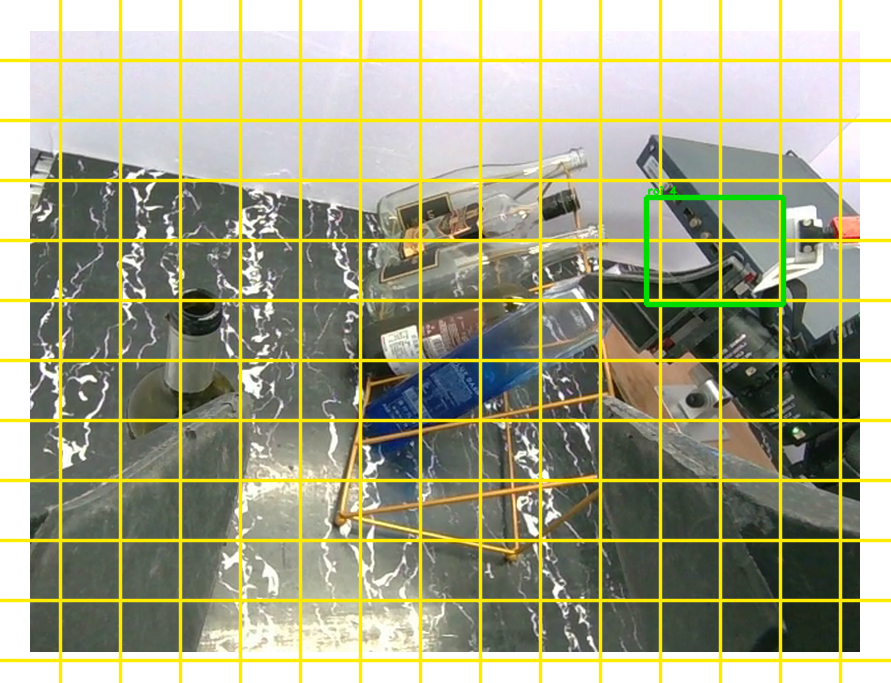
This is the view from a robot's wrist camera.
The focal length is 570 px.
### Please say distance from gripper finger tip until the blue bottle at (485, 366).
39.6cm

